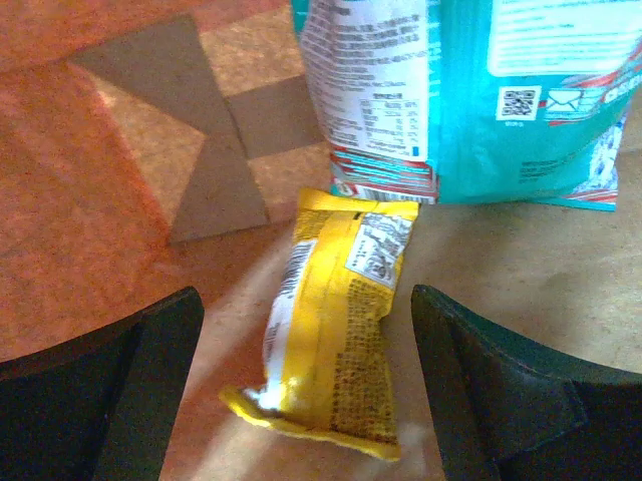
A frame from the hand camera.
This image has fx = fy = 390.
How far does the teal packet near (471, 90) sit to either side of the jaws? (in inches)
Roughly 2.3 inches right for the teal packet near (471, 90).

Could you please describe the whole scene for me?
Two dark gripper fingers reach in from the bottom corners, on either side of a shiny yellow packet. A larger teal packet with printed labels lies just beyond it. Both rest on a brownish surface, with a reddish-orange patterned area on the left.

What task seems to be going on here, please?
Picking up a packaged item

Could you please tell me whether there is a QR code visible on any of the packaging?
Yes, there is.

